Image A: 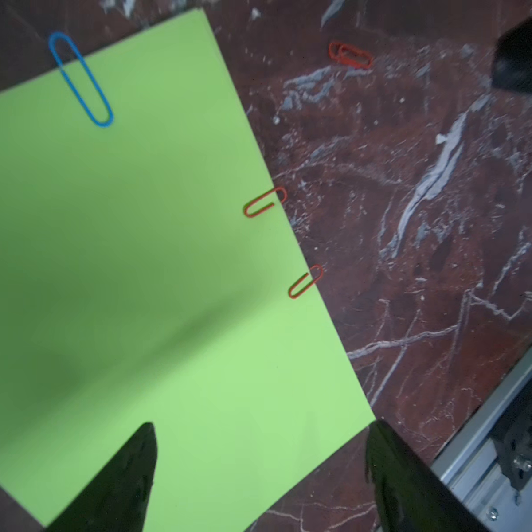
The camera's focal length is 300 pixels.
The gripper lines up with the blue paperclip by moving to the left.
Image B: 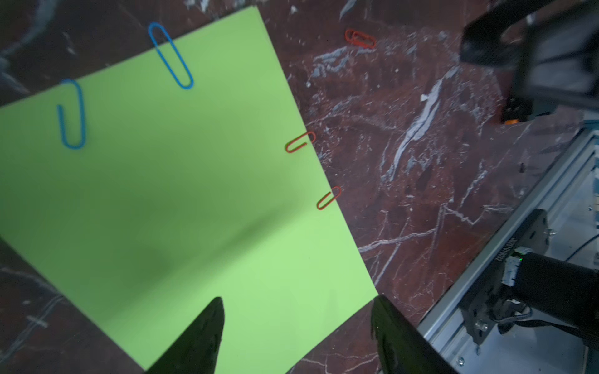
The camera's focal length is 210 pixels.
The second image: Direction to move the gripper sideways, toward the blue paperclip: left.
